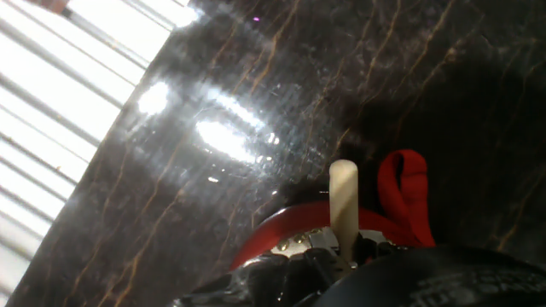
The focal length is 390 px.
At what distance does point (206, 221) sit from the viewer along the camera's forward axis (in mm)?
389

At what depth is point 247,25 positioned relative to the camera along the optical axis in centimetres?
37.5

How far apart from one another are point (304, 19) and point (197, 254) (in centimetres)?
25.6

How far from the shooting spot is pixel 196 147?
15.11 inches

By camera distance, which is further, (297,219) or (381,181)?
(381,181)

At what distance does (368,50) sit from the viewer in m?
0.375

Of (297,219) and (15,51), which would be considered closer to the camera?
(297,219)

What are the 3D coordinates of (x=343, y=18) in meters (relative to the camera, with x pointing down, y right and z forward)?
(-0.133, 0.062, 0.373)

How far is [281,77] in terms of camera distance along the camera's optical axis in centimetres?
37.8

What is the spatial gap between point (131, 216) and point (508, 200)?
1.235 ft

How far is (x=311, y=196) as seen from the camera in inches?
15.22

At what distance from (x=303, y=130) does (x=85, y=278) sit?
267mm

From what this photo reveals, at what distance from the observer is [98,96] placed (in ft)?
1.255

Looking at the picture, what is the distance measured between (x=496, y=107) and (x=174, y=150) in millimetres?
318

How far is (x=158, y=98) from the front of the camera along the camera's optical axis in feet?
1.250

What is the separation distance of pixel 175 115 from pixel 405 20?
0.793 ft

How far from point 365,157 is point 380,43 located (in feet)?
0.366

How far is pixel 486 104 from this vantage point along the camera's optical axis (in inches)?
14.86

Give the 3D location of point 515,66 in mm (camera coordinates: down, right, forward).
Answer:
(-87, 229, 374)

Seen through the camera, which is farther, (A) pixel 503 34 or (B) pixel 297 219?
(A) pixel 503 34

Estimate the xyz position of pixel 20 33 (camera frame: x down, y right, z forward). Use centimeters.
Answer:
(-12.0, -25.4, 37.9)
